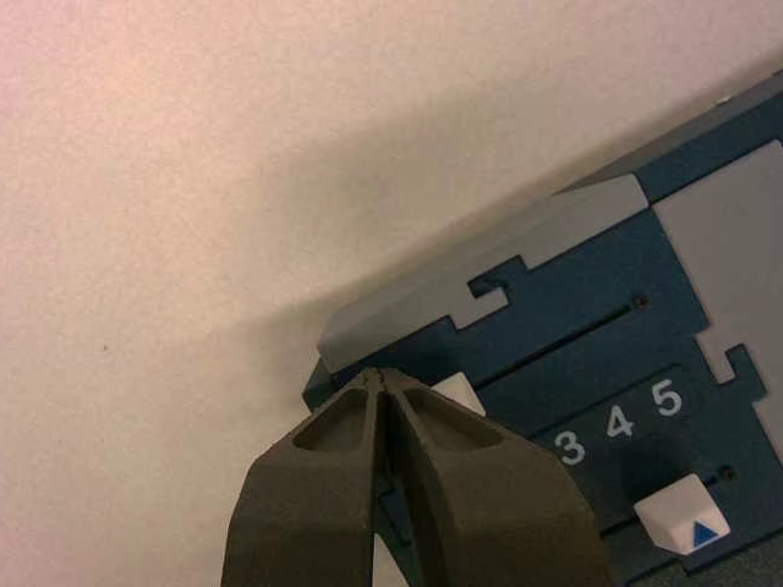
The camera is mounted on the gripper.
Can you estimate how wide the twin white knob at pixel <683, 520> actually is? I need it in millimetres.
19 millimetres
